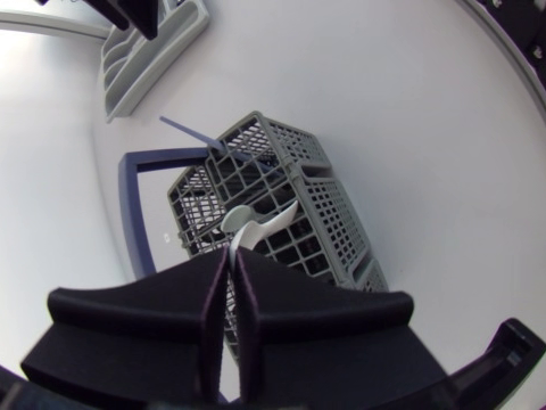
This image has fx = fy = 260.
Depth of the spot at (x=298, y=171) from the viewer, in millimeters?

Its depth is about 190 millimeters.

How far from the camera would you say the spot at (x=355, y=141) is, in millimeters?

About 277 millimeters.

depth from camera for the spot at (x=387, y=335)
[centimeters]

4.3 centimeters, roughly.

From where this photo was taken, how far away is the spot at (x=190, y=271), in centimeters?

Roughly 7.0 centimeters.

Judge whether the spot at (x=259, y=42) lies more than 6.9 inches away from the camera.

yes

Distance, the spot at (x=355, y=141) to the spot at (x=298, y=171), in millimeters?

It comes to 124 millimeters.

